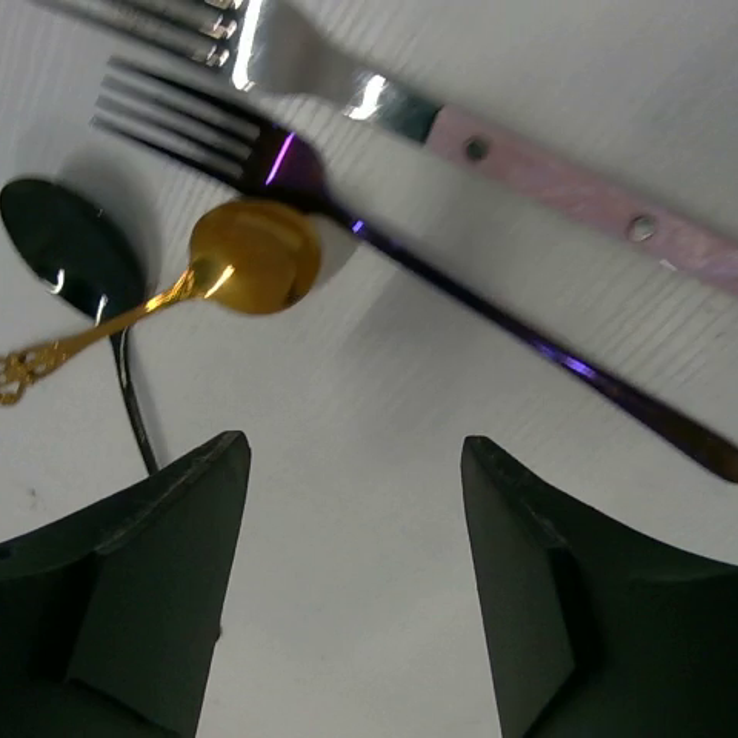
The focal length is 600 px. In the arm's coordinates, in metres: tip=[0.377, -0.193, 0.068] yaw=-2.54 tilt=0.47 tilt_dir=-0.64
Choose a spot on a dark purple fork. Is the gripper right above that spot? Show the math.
Dark purple fork: pixel (506, 325)
Spot straight below the gripper: (383, 371)
Error right in the image ≈ 0.037 m
Error up in the image ≈ 0.020 m
Image right, in the arm's axes = (cos(yaw), sin(yaw)) = (cos(-2.54), sin(-2.54)) = (-0.824, -0.566)
Image up, in the arm's axes = (-sin(yaw), cos(yaw)) = (0.566, -0.824)
Move = error right * image right + error up * image up = 0.037 * (-0.824, -0.566) + 0.020 * (0.566, -0.824) = (-0.019, -0.037) m
Goal = tip + move = (0.377, -0.193) + (-0.019, -0.037) = (0.358, -0.230) m
Length of the move = sqrt((-0.019)^2 + (-0.037)^2) = 0.042 m
Lined up (within 0.02 m)? 0.042 >= 0.02, so no
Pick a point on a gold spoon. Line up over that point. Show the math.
Gold spoon: pixel (251, 259)
Spot straight below the gripper: (383, 371)
Error right in the image ≈ -0.033 m
Error up in the image ≈ 0.040 m
Image right, in the arm's axes = (cos(yaw), sin(yaw)) = (cos(-2.54), sin(-2.54)) = (-0.824, -0.566)
Image up, in the arm's axes = (-sin(yaw), cos(yaw)) = (0.566, -0.824)
Move = error right * image right + error up * image up = -0.033 * (-0.824, -0.566) + 0.040 * (0.566, -0.824) = (0.050, -0.014) m
Goal = tip + move = (0.377, -0.193) + (0.050, -0.014) = (0.427, -0.207) m
Length of the move = sqrt(0.050^2 + (-0.014)^2) = 0.052 m
Lined up before moving (within 0.02 m)? 0.052 >= 0.02, so no
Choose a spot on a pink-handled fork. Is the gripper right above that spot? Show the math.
Pink-handled fork: pixel (629, 231)
Spot straight below the gripper: (383, 371)
Error right in the image ≈ 0.064 m
Error up in the image ≈ 0.049 m
Image right, in the arm's axes = (cos(yaw), sin(yaw)) = (cos(-2.54), sin(-2.54)) = (-0.824, -0.566)
Image up, in the arm's axes = (-sin(yaw), cos(yaw)) = (0.566, -0.824)
Move = error right * image right + error up * image up = 0.064 * (-0.824, -0.566) + 0.049 * (0.566, -0.824) = (-0.025, -0.077) m
Goal = tip + move = (0.377, -0.193) + (-0.025, -0.077) = (0.352, -0.270) m
Length of the move = sqrt((-0.025)^2 + (-0.077)^2) = 0.081 m
Lined up (within 0.02 m)? 0.081 >= 0.02, so no
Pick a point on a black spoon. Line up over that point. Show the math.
Black spoon: pixel (68, 255)
Spot straight below the gripper: (383, 371)
Error right in the image ≈ -0.088 m
Error up in the image ≈ 0.038 m
Image right, in the arm's axes = (cos(yaw), sin(yaw)) = (cos(-2.54), sin(-2.54)) = (-0.824, -0.566)
Image up, in the arm's axes = (-sin(yaw), cos(yaw)) = (0.566, -0.824)
Move = error right * image right + error up * image up = -0.088 * (-0.824, -0.566) + 0.038 * (0.566, -0.824) = (0.094, 0.018) m
Goal = tip + move = (0.377, -0.193) + (0.094, 0.018) = (0.471, -0.175) m
Length of the move = sqrt(0.094^2 + 0.018^2) = 0.096 m
Lined up before moving (within 0.02 m)? 0.096 >= 0.02, so no
